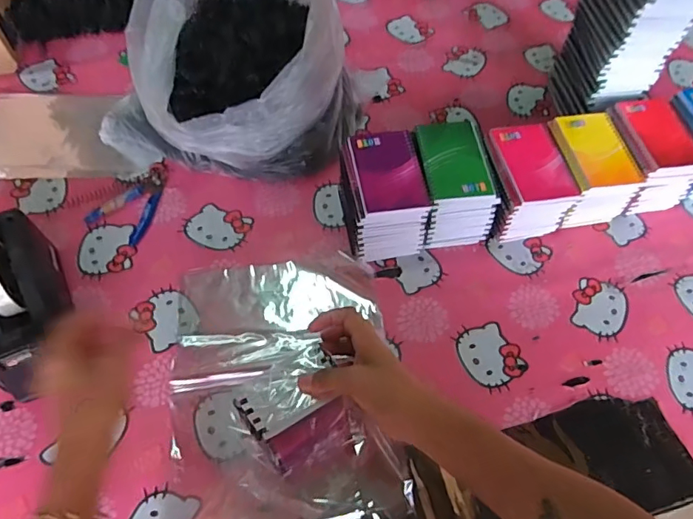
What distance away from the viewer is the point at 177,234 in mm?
715

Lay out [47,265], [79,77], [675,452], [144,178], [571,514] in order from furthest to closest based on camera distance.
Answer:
[79,77]
[144,178]
[47,265]
[675,452]
[571,514]

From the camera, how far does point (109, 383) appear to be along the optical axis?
44.1 cm

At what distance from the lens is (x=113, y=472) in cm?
54.8

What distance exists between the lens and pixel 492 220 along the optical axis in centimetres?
67.0

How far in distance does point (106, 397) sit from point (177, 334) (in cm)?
19.9

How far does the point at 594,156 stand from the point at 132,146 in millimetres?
695

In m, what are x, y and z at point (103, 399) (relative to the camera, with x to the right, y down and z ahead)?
(-0.202, 0.119, 0.430)

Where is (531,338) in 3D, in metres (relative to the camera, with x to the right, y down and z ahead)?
(0.237, 0.102, 0.624)

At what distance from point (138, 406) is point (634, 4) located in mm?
790

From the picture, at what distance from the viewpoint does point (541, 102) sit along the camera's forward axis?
868 millimetres

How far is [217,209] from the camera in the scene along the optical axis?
73.6cm

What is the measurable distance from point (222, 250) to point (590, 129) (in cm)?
54.5

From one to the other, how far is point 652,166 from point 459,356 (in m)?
0.371

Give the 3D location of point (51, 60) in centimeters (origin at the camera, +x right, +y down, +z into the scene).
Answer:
(-51.3, -34.4, 92.5)

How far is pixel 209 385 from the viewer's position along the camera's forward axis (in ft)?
1.953

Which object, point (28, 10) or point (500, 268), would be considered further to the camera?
point (28, 10)

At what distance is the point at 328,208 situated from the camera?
736mm

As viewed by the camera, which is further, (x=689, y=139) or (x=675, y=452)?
(x=689, y=139)

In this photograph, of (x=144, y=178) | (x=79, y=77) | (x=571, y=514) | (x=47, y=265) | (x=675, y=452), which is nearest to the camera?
(x=571, y=514)

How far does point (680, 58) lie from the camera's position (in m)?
0.947

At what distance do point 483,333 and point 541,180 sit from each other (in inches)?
8.47

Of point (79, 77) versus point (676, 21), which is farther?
point (79, 77)
